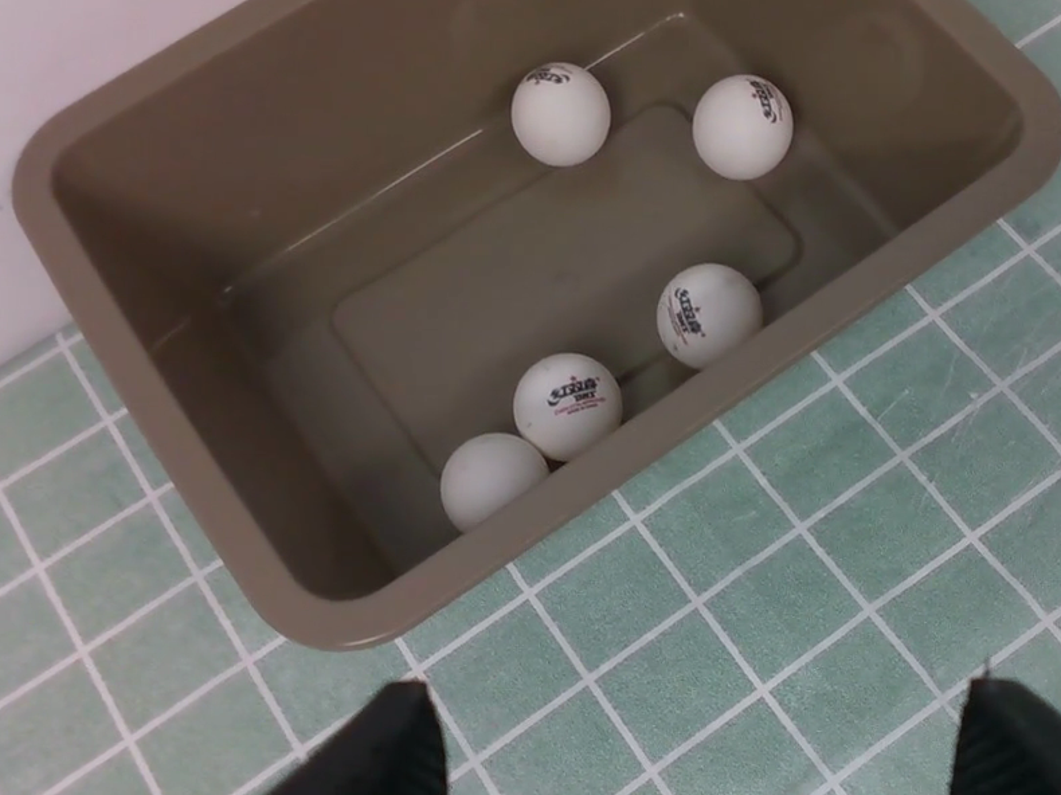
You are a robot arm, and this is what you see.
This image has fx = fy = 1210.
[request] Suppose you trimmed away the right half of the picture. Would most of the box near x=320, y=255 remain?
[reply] yes
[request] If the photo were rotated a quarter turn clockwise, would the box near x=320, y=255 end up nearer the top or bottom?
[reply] top
